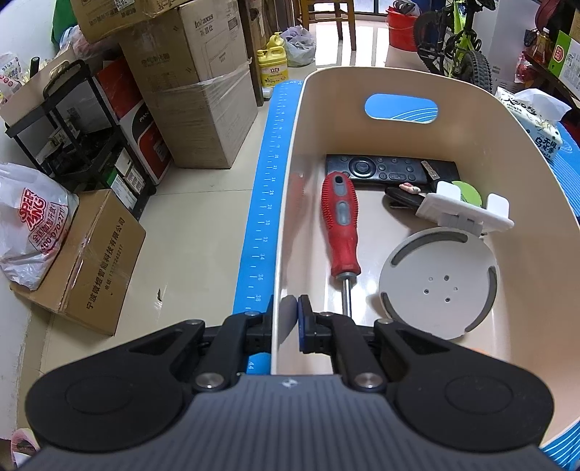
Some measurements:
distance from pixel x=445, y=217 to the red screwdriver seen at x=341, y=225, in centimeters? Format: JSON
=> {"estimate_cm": 8.9}
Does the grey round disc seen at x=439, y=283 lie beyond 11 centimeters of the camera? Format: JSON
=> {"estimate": true}
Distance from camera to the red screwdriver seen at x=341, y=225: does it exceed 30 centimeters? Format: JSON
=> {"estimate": false}
